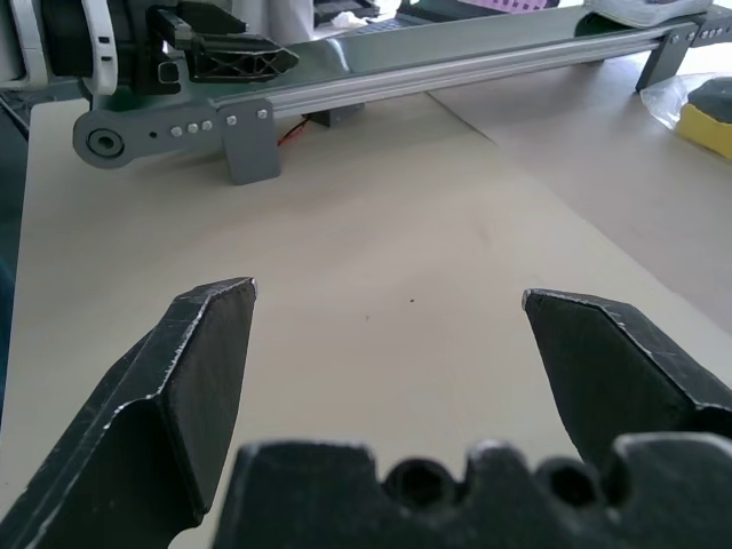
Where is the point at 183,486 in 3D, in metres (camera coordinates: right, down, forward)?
(-0.025, 0.030, 0.063)

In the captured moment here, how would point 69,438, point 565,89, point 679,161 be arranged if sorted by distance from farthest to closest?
point 565,89
point 679,161
point 69,438

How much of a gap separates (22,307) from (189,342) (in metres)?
0.289

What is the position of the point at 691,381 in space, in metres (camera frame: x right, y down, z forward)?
(0.045, 0.015, 0.061)

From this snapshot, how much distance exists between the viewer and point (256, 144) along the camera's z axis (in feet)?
1.193

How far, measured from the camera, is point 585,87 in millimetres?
512

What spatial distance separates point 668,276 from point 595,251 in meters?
0.047

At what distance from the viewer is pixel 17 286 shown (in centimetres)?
29.7

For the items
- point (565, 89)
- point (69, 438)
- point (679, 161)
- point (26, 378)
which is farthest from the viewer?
point (565, 89)

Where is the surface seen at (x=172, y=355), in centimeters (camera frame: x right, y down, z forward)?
(-2.6, 1.1, 6.3)

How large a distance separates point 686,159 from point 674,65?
6.28 inches

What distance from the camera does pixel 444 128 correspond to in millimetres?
446

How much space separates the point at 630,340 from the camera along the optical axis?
0.223ft

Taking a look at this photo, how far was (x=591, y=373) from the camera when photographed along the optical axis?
0.254 ft

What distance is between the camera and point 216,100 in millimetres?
335

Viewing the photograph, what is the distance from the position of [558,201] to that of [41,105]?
0.542 meters

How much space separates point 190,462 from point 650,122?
20.97 inches

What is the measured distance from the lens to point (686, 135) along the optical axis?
16.20 inches

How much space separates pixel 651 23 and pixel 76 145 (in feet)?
1.804

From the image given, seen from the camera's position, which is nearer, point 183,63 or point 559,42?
point 183,63

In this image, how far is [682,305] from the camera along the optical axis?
27.7cm

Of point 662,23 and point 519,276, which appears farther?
point 662,23
